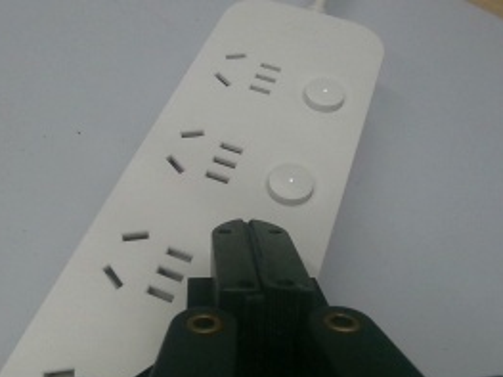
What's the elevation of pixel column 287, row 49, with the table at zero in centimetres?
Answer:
3.2 centimeters
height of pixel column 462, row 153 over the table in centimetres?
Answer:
0.0 centimeters
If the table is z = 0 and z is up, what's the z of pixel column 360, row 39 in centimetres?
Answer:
3.2 centimeters
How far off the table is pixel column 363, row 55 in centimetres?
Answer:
3.2 centimeters
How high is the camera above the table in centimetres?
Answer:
13.9 centimeters
